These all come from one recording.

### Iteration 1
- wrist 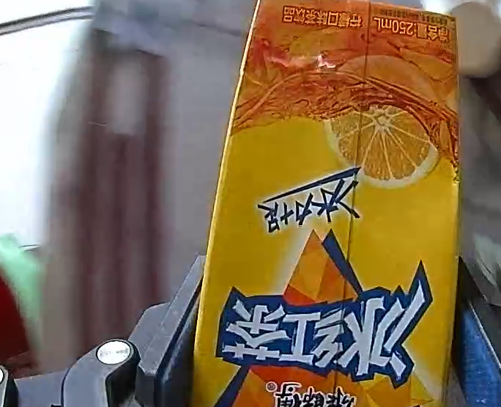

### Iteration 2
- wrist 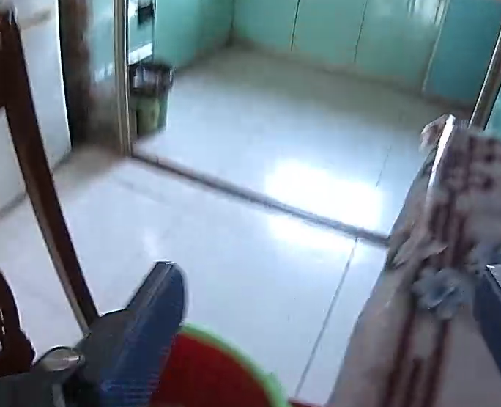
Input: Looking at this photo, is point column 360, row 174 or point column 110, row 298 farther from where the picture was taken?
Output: Point column 360, row 174
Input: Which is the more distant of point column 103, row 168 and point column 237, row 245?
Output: Point column 103, row 168
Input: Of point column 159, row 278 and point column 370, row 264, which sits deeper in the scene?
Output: Point column 370, row 264
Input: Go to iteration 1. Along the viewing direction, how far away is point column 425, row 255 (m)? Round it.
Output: 0.09 metres
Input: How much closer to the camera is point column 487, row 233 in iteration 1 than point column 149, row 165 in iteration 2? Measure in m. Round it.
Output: 1.61 metres
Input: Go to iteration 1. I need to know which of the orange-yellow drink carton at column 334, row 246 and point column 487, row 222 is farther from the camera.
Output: Point column 487, row 222
